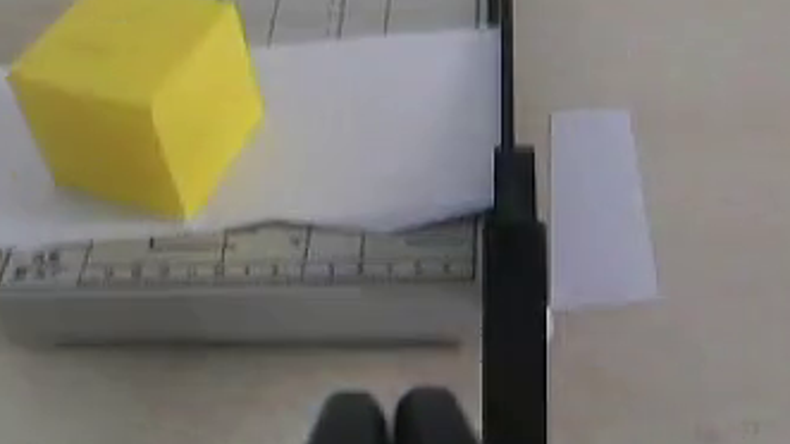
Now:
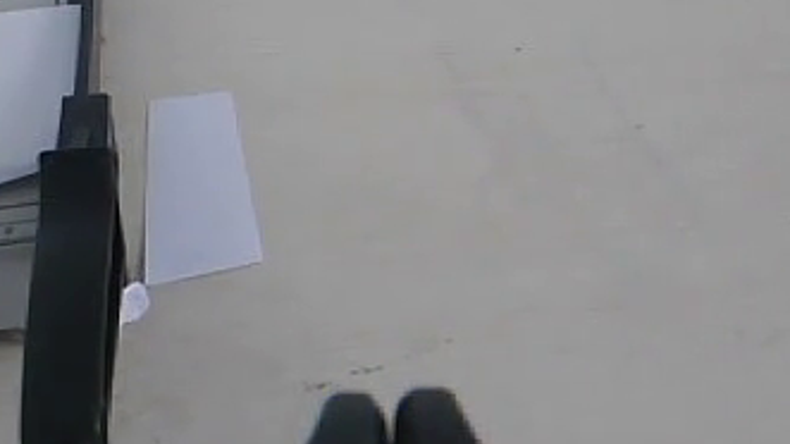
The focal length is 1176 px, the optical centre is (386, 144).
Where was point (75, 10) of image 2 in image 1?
[495, 35]
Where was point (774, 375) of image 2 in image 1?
out of view
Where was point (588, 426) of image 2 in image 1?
out of view
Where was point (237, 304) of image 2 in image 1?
[634, 341]
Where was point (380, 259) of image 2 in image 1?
[770, 311]
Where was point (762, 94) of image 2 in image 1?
out of view
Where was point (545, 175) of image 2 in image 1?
out of view
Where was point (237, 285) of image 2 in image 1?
[634, 321]
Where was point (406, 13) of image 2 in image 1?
out of view
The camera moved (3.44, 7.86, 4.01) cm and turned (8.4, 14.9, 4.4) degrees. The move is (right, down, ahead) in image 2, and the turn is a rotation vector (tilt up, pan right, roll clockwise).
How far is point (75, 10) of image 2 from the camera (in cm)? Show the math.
In image 1: (495, 35)
Lens distortion: small
Corrected for the turn = (495, 35) rotated by (-8.4, -14.9, -4.4) degrees = (185, 212)
Disparity in y = 212 − 10 = 202 px
Pixels from centre = 212 − 144 = 68 px
Depth = (focal length × move down − pixels from centre × move ahead) ÷ disparity = (1176 × 7.86 − 68 × 4.01) ÷ 202 = (9243.36 − 272.68) ÷ 202 = 8970.68 ÷ 202 = 44.4 cm
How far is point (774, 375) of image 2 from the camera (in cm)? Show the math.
In image 1: out of view, so can't triangulate
Depth ≈ 35.4 cm
